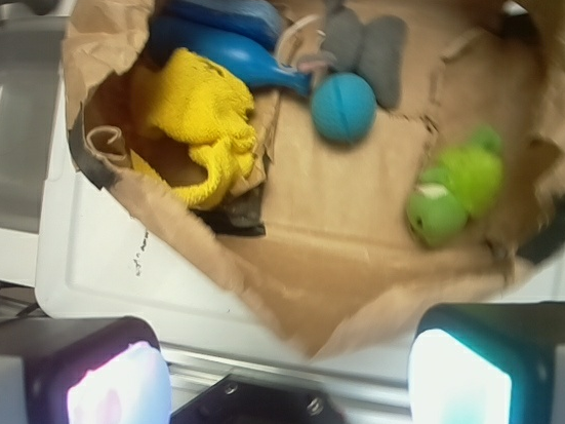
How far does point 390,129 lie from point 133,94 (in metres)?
0.166

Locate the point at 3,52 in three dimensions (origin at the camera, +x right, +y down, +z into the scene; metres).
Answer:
(-0.278, -0.159, 0.306)

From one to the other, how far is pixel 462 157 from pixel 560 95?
57mm

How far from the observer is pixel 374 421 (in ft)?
0.759

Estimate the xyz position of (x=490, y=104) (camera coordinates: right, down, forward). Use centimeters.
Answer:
(14.5, -7.5, 23.1)

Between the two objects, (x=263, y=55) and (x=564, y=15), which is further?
(x=263, y=55)

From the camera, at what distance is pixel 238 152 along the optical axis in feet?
0.710

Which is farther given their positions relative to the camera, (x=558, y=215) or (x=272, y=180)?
(x=272, y=180)

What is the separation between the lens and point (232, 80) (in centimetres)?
20.6

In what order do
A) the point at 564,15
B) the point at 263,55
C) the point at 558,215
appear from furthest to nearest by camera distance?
the point at 263,55, the point at 564,15, the point at 558,215

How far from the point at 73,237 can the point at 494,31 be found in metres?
0.343

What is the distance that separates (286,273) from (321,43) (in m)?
0.139

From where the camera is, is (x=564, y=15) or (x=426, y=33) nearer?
(x=564, y=15)

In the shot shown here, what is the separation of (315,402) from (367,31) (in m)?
0.242

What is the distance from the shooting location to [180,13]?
0.707 feet

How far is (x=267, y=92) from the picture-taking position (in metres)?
0.233

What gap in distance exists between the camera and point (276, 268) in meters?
0.195

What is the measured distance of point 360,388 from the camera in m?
0.233

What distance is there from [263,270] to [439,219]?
0.347ft

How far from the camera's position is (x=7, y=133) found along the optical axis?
0.332m

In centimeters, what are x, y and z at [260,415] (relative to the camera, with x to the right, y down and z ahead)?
(-1.5, 14.0, 22.7)

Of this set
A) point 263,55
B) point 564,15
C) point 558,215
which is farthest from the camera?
point 263,55

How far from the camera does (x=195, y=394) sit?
24.1 cm
